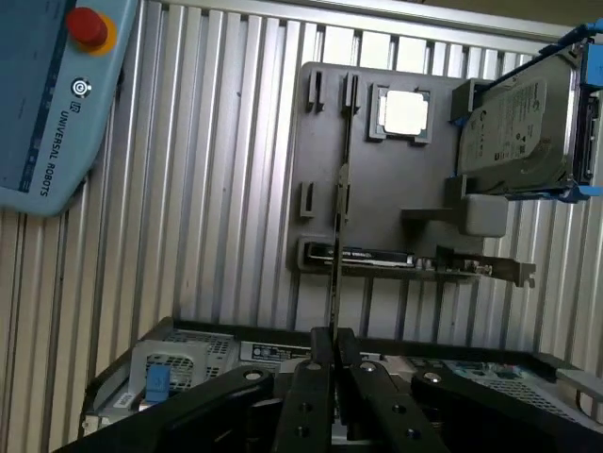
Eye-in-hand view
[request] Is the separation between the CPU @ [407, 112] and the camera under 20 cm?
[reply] nope
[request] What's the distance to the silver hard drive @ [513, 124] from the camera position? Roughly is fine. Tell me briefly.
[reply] Roughly 30 cm.
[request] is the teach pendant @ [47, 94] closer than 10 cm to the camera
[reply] nope
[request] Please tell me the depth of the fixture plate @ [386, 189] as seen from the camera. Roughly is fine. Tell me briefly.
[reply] 38 cm, roughly.
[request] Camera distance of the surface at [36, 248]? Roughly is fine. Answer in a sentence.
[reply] It's about 37 cm away.
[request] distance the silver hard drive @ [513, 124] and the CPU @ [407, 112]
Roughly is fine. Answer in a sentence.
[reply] I get 10 cm.
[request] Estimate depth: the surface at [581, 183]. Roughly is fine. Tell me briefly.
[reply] Looks like 24 cm.
